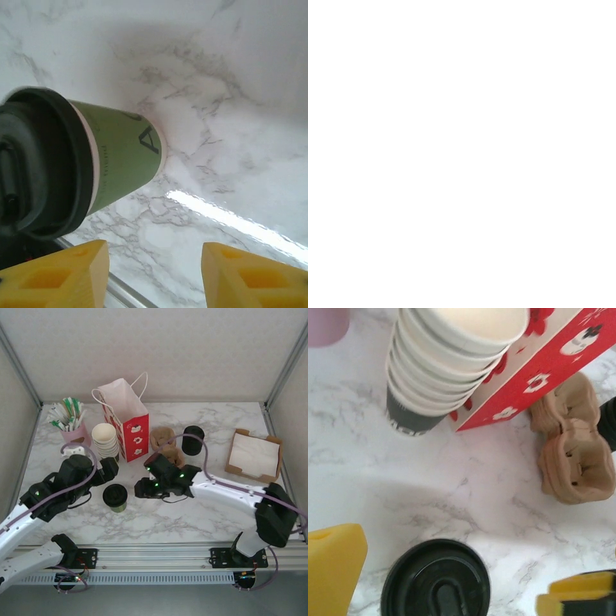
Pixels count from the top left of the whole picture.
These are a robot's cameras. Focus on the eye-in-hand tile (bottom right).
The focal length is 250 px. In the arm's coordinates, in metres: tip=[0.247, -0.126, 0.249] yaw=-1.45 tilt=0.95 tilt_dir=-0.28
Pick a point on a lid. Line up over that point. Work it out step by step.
Lid: pixel (435, 582)
Going straight down, the gripper lands at: (394, 543)
Offset right in the picture: about 0.016 m
Offset up in the picture: about -0.029 m
Picture right, in the arm's axes = (cos(yaw), sin(yaw)) = (cos(-1.45), sin(-1.45)) = (0.121, -0.993)
Picture up, in the arm's axes = (-sin(yaw), cos(yaw)) = (0.993, 0.121)
Move = offset right * picture right + offset up * picture up = 0.016 * (0.121, -0.993) + (-0.029) * (0.993, 0.121) = (-0.027, -0.019) m
Target = tip + move = (0.247, -0.126) + (-0.027, -0.019) = (0.220, -0.145) m
Distance to move = sqrt((-0.027)^2 + (-0.019)^2) = 0.033 m
Lined up to begin with (within 0.02 m)? 0.033 >= 0.02, so no
